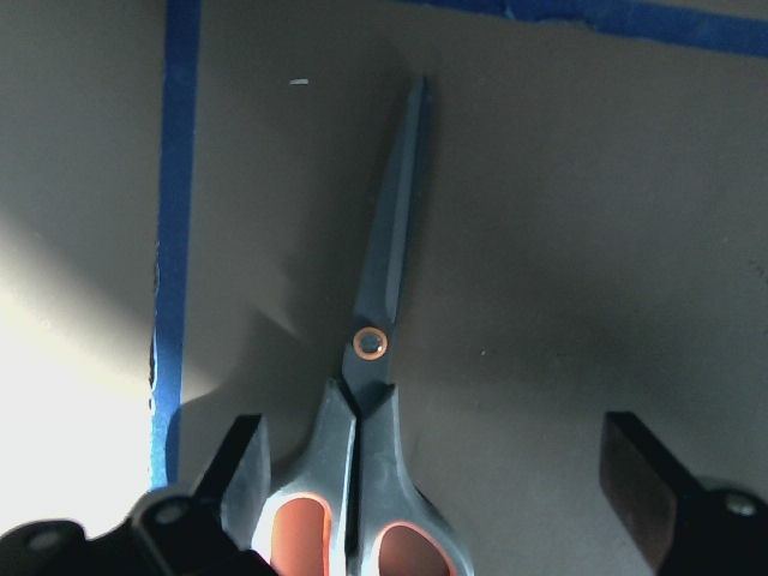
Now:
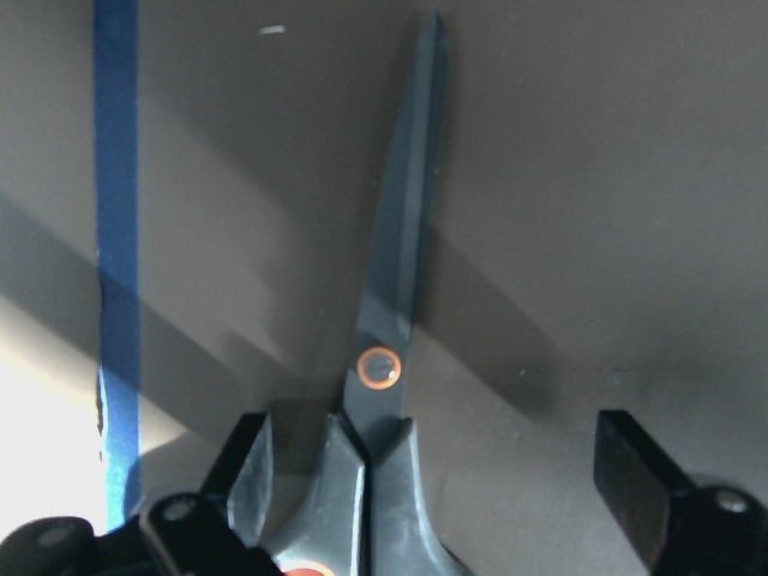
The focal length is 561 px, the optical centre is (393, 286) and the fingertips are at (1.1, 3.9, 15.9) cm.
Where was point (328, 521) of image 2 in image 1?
[326, 461]
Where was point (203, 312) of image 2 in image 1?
[235, 294]
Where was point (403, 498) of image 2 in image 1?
[385, 445]
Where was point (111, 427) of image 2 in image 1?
[159, 381]
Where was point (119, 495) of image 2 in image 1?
[162, 435]
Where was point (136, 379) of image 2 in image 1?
[181, 343]
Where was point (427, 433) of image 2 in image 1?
[407, 394]
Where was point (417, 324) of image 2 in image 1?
[401, 310]
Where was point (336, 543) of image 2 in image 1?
[332, 478]
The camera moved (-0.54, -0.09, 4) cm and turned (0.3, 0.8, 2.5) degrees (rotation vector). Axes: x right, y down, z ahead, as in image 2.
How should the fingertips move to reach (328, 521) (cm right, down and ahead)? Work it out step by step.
Match in image 1: (326, 461)
Lens distortion: small
Corrected for the turn = (326, 461) rotated by (-0.3, -0.8, -2.5) degrees = (326, 467)
Parallax in y = 467 - 521 = -54 px
Pixels from centre = 467 - 286 = 181 px
Depth = (focal length * move down - pixels from centre * move ahead) / parallax = (561 * (-0.09) - 181 * 4) / (-54) = (-50.49 - 724) / (-54) = -774.49 / (-54) = 14.3 cm
Right of the camera = (x - centre x) * depth / focal length = (328 - 393) * 14.3 / 561 = -1.7 cm
Down from the camera = (y - centre y) * depth / focal length = (521 - 286) * 14.3 / 561 = 6.0 cm
From the fingertips = (right, down, depth) - fingertips = (-1.7, 6.0, 14.3) - (1.1, 3.9, 15.9) = (-2.8, 2.1, -1.6) cm
Would closing now pinch that exact spot? maybe
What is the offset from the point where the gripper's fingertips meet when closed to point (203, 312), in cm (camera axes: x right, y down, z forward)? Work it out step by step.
Match in image 1: (235, 294)
Lens distortion: small
Corrected for the turn = (235, 294) rotated by (-0.3, -0.8, -2.5) degrees = (227, 304)
Parallax in x = 227 - 203 = 24 px
Pixels from centre = 227 - 393 = -166 px
Depth = (focal length * move right - pixels from centre * move ahead) / parallax = (561 * (-0.54) - (-166) * 4) / 24 = (-302.94 - (-664)) / 24 = 361.06 / 24 = 15.0 cm
Right of the camera = (x - centre x) * depth / focal length = (203 - 393) * 15.0 / 561 = -5.1 cm
Down from the camera = (y - centre y) * depth / focal length = (312 - 286) * 15.0 / 561 = 0.7 cm
From the fingertips = (right, down, depth) - fingertips = (-5.1, 0.7, 15.0) - (1.1, 3.9, 15.9) = (-6.2, -3.2, -0.9) cm
Would closing now pinch that exact spot? no
